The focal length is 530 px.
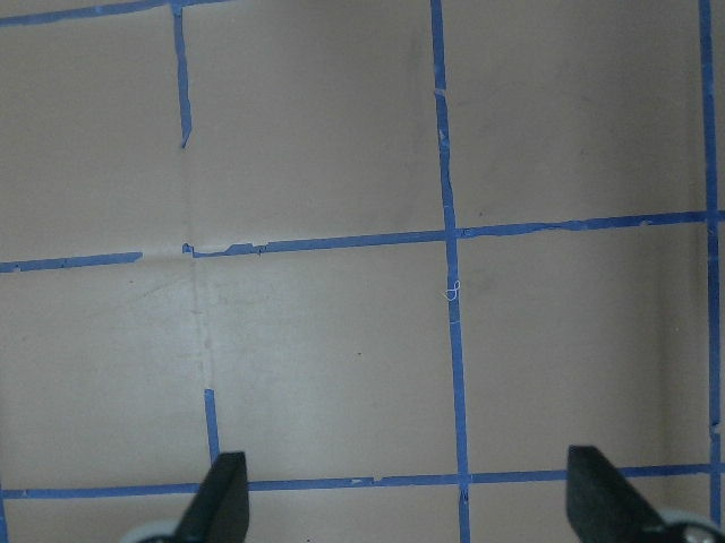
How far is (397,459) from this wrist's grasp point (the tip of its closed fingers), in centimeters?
38.3

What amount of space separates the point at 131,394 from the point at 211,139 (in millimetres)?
268

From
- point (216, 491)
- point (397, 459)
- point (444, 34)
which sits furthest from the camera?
point (397, 459)

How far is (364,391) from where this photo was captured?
51.8cm

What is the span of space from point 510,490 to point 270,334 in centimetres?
28.1

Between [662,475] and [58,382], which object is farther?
[58,382]

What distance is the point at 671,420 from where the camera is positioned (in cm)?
50.0

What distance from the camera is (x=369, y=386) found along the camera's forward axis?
51.7cm

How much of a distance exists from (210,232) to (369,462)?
0.276 metres

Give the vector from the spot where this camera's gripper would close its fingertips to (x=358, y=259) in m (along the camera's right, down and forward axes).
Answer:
(-0.018, -0.069, 0.347)

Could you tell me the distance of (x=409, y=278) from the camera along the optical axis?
50.5cm

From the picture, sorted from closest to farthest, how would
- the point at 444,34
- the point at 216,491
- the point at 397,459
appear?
1. the point at 216,491
2. the point at 444,34
3. the point at 397,459

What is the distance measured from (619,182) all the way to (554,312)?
0.439 feet

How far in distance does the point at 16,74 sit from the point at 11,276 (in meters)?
0.201

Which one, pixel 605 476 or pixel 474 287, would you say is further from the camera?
pixel 474 287

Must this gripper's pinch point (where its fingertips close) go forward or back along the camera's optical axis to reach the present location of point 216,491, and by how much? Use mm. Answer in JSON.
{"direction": "back", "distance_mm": 37}

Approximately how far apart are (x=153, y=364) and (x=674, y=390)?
19.96 inches

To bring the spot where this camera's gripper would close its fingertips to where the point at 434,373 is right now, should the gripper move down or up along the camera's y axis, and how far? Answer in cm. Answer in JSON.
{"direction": "down", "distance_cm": 4.2}

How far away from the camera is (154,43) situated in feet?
1.651

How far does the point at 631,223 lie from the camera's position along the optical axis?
0.487 metres

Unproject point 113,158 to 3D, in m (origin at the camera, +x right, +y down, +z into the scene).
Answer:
(-0.246, -0.111, 0.515)

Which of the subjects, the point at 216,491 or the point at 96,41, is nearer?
the point at 216,491

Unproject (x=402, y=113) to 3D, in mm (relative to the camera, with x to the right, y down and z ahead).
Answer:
(35, -148, 493)

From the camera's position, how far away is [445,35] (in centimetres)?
48.4

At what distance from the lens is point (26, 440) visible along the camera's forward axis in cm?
54.6

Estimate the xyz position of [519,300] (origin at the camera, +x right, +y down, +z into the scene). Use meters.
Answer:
(0.147, 0.027, 0.500)

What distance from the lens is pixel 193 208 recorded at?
20.23 inches
